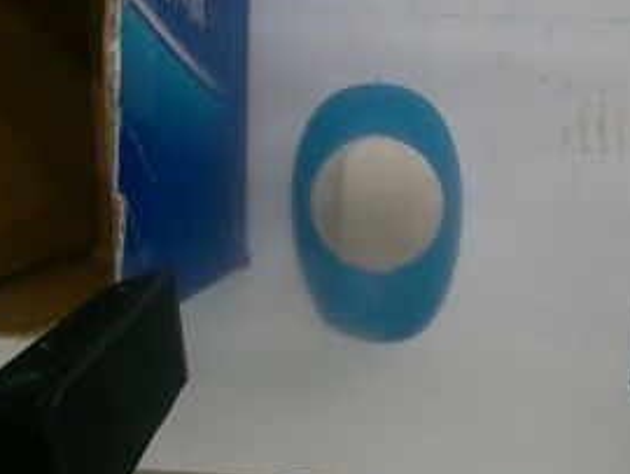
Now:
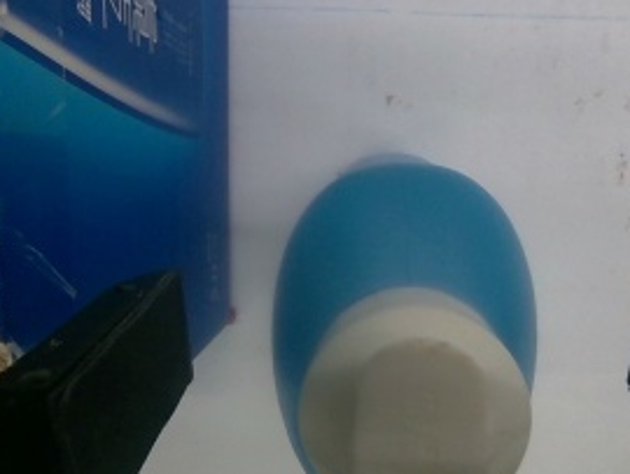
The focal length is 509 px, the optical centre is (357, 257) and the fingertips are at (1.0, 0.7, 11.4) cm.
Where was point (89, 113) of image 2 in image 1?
[166, 64]
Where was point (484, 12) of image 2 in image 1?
[452, 13]
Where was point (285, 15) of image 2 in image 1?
[294, 15]
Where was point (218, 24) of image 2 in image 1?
[241, 19]
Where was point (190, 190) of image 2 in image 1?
[219, 149]
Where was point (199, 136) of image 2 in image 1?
[227, 101]
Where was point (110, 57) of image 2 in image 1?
[179, 28]
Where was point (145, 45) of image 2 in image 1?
[197, 25]
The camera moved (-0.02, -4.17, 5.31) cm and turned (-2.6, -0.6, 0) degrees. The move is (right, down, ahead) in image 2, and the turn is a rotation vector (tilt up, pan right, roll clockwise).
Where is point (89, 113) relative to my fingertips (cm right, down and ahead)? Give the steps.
In image 1: (166, 64)
Lens distortion: small
With the camera's turn undone = (166, 64) rotated by (2.6, 0.6, 0) degrees = (169, 38)
Parallax in x = 169 − 89 = 80 px
Pixels from centre = 169 − 357 = -188 px
Depth = (focal length × move right − pixels from centre × move ahead) ÷ parallax = (509 × (-0.02) − (-188) × 5.31) ÷ 80 = (-10.18 − (-998.28)) ÷ 80 = 988.1 ÷ 80 = 12.4 cm
Right of the camera = (x − centre x) × depth ÷ focal length = (89 − 357) × 12.4 ÷ 509 = -6.5 cm
Down from the camera = (y − centre y) × depth ÷ focal length = (113 − 257) × 12.4 ÷ 509 = -3.5 cm
Offset = (right, down, depth) − fingertips = (-6.5, -3.5, 12.4) − (1.0, 0.7, 11.4) = (-7.5, -4.2, 1.0) cm
Would closing now pinch that exact spot? no
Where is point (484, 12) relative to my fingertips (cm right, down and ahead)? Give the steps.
In image 1: (452, 13)
Lens distortion: small
With the camera's turn undone = (452, 13) rotated by (2.6, 0.6, 0) degrees = (460, -17)
Parallax in y = -17 − 12 = -29 px
Pixels from centre = -17 − 257 = -274 px
Depth = (focal length × move down − pixels from centre × move ahead) ÷ parallax = (509 × (-4.17) − (-274) × 5.31) ÷ (-29) = (-2122.53 − (-1454.94)) ÷ (-29) = -667.59 ÷ (-29) = 23.0 cm
Right of the camera = (x − centre x) × depth ÷ focal length = (484 − 357) × 23.0 ÷ 509 = 5.7 cm
Down from the camera = (y − centre y) × depth ÷ focal length = (12 − 257) × 23.0 ÷ 509 = -11.1 cm
Offset = (right, down, depth) − fingertips = (5.7, -11.1, 23.0) − (1.0, 0.7, 11.4) = (4.7, -11.8, 11.6) cm
Would closing now pinch that exact spot? no
